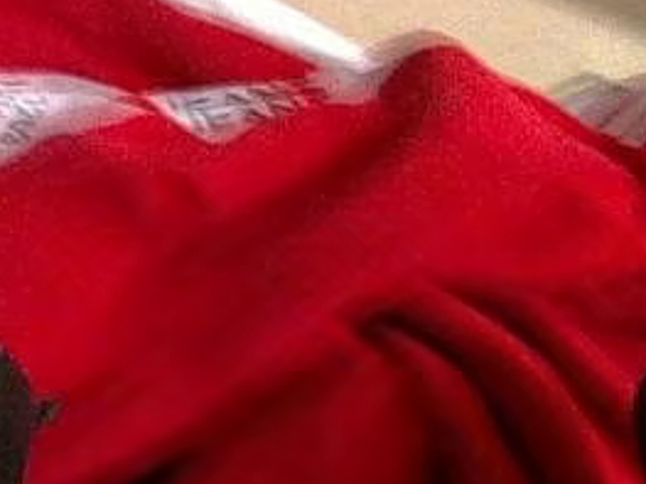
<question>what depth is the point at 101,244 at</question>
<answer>approx. 0.136 m</answer>
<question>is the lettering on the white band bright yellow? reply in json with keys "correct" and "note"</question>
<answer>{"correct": false, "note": "the lettering on the white band is dark or greyish, not bright yellow"}</answer>
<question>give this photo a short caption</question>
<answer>crumpled red cloth up close</answer>
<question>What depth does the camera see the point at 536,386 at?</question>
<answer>approx. 0.126 m</answer>
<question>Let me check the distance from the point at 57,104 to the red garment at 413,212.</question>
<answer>approx. 0.075 m</answer>
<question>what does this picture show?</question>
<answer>a blurry close-up of rumpled red fabric with a white lettered band, lying on a pale tan surface, with dark shapes at the left and right edges.</answer>
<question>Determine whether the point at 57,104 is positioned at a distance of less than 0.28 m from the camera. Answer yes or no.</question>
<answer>yes</answer>
